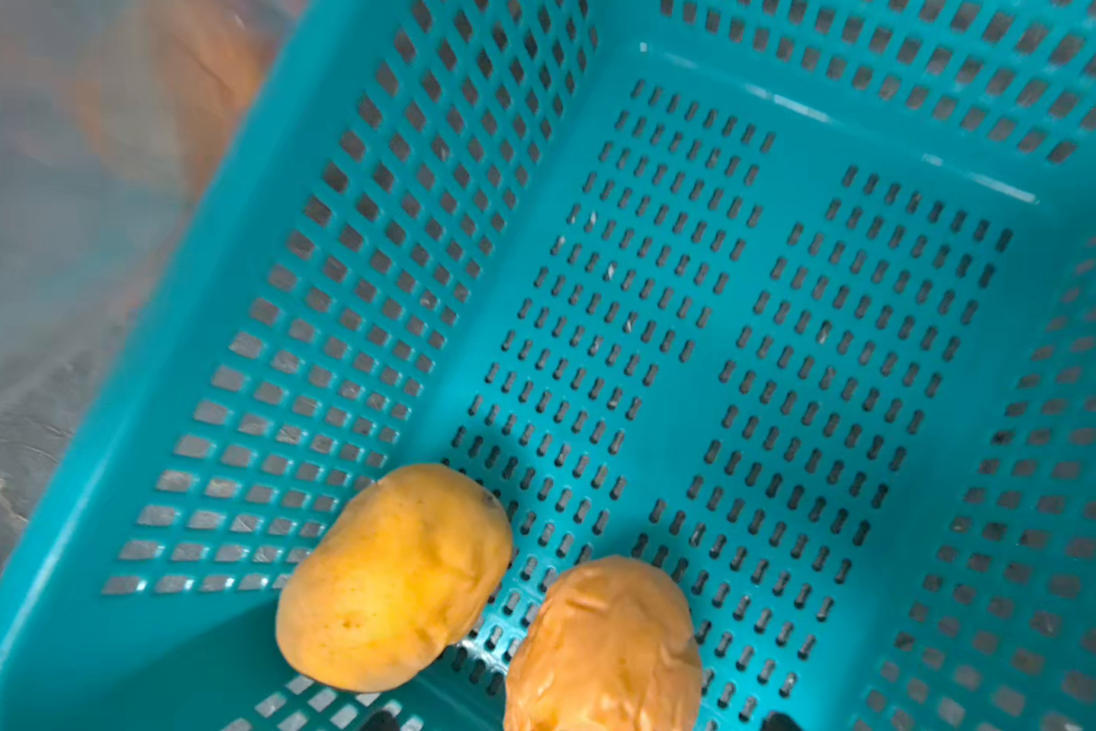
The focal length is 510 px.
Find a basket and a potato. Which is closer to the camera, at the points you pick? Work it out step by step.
Basket: at (854, 294), depth ≈ 20.4 cm
Potato: at (402, 573), depth ≈ 16.7 cm
Compare the depths: 16.7 < 20.4
Answer: potato
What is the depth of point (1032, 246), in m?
0.194
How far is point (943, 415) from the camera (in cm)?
19.6
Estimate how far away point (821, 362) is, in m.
0.205
